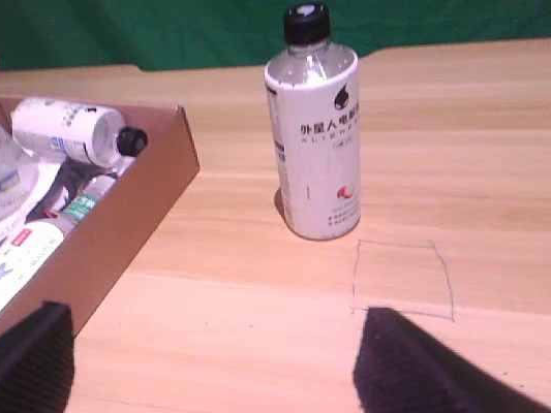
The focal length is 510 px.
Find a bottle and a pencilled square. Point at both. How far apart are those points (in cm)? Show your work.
Bottle: pixel (313, 123), depth ~ 35.5 cm
Pencilled square: pixel (402, 277), depth ~ 39.3 cm
Gap in the image plane ~ 13.4 cm
Depth gap = 39.3 - 35.5 = 3.8 cm
Total distance = sqrt(gap in the image plane**2 + depth gap**2) = sqrt(13.4**2 + 3.8**2) = 13.9 cm
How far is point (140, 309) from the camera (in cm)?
42.5
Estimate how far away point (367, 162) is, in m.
0.51
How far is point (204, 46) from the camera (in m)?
1.10
